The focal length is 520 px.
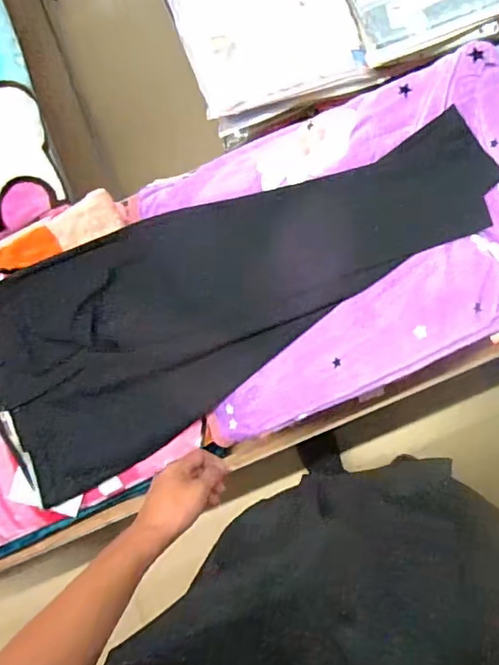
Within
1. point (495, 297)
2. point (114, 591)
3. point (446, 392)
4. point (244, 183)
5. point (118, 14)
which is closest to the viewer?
point (114, 591)

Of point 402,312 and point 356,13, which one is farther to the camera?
point 356,13

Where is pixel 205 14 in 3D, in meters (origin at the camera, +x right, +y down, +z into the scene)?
(-0.079, -0.591, 0.950)

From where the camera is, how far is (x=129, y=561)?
1.895 ft

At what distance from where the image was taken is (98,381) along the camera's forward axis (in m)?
1.002

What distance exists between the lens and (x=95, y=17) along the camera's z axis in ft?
5.533

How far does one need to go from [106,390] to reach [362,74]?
76.5 centimetres

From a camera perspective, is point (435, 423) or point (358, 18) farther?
point (435, 423)

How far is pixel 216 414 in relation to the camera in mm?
914

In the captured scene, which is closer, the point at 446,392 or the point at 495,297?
the point at 495,297

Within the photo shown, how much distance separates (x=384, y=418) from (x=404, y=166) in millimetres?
826

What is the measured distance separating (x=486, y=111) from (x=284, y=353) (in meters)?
0.548

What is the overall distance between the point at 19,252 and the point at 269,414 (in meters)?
0.574

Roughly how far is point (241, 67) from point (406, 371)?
2.088 ft

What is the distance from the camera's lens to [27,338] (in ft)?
3.361

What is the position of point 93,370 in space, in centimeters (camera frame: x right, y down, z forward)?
(-28.0, 6.7, 100.4)

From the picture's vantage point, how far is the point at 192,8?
956 millimetres

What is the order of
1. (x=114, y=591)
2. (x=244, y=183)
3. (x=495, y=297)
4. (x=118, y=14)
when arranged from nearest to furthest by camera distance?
(x=114, y=591)
(x=495, y=297)
(x=244, y=183)
(x=118, y=14)

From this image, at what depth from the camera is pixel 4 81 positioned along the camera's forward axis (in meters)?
1.144

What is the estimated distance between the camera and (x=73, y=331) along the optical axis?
1.015m

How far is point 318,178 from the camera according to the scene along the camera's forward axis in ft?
2.924

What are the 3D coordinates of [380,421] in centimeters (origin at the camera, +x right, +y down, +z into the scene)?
(38.1, 25.5, 147.9)

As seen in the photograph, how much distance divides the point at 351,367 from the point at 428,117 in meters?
0.461
